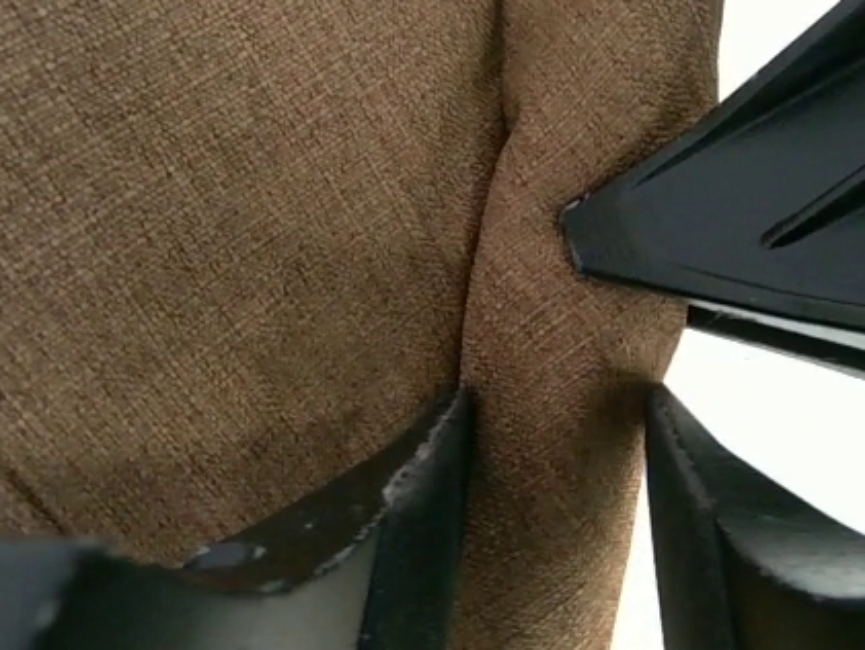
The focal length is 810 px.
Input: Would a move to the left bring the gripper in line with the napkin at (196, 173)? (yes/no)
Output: Yes.
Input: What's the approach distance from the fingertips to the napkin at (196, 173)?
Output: 0.3 inches.
